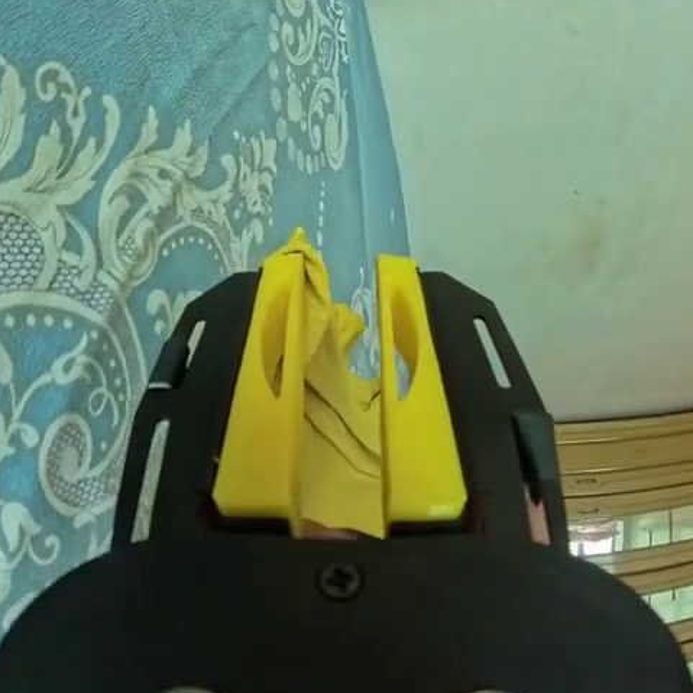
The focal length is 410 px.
Point x=647, y=444 is farther from the camera than point x=75, y=482 by 224.6 cm.
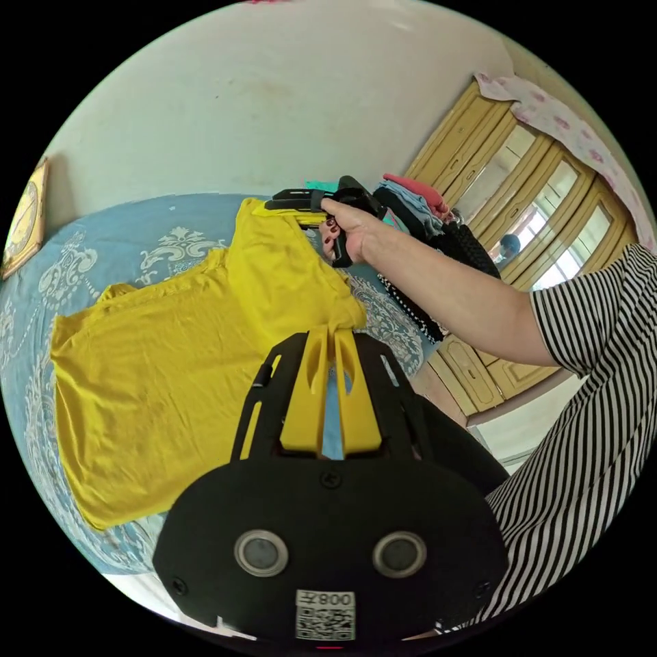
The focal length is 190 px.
Point x=412, y=307 is farther from the camera than point x=217, y=453 by 64.2 cm.
